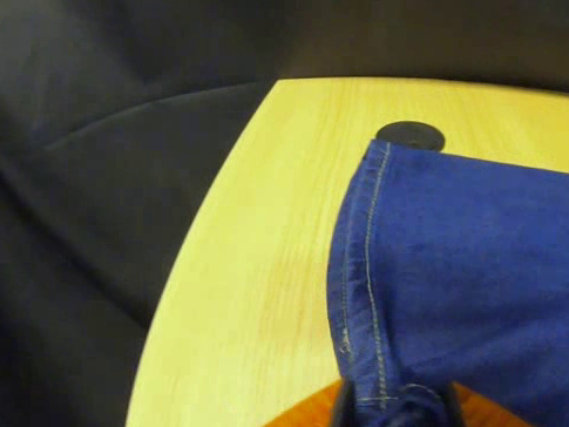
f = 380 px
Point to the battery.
I don't see the battery anywhere in the frame.
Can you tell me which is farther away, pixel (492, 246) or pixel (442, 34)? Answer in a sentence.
Between pixel (442, 34) and pixel (492, 246), the one that lies farther from the camera is pixel (442, 34).
